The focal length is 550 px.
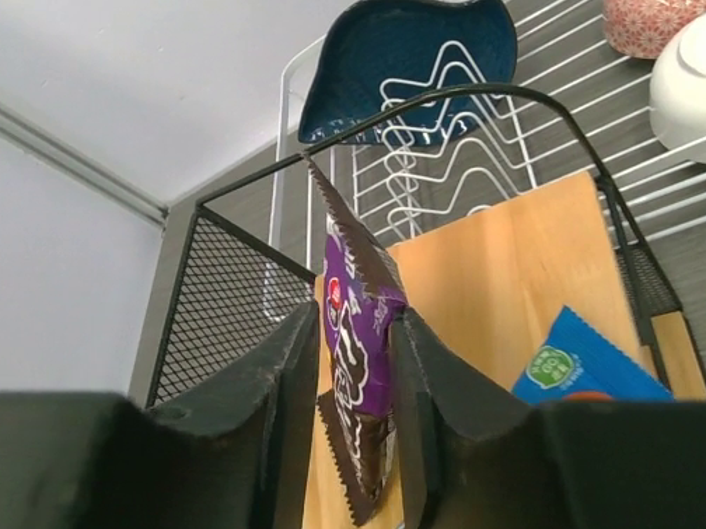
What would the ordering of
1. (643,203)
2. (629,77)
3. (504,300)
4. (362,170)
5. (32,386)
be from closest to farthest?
(504,300), (643,203), (629,77), (362,170), (32,386)

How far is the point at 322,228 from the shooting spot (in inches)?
23.24

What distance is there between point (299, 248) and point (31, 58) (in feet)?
1.370

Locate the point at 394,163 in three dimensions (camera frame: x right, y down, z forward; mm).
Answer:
(42, -102, 551)

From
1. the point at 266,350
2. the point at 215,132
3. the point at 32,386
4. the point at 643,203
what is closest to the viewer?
the point at 266,350

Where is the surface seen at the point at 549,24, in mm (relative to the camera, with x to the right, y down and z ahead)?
(184, -224, 502)

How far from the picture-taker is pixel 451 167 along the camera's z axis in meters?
0.503

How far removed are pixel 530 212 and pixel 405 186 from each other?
302mm

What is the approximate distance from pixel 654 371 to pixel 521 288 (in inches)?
2.19

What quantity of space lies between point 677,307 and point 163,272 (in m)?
0.650

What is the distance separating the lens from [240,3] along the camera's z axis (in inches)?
24.10

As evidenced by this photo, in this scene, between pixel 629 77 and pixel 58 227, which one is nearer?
pixel 629 77

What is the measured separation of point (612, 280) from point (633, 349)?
1.06 inches

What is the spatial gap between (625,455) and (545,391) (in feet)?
0.502

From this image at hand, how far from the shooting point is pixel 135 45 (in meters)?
0.656

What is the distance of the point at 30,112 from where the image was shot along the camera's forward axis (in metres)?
0.742

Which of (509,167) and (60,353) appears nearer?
(509,167)

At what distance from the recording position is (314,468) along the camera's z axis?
0.796 ft

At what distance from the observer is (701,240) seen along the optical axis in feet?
1.126

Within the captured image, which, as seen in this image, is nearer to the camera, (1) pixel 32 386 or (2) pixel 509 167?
(2) pixel 509 167

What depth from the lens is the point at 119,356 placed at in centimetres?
76.3

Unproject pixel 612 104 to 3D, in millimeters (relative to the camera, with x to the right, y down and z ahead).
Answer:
(201, -124, 417)

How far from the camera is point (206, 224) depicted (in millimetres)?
254
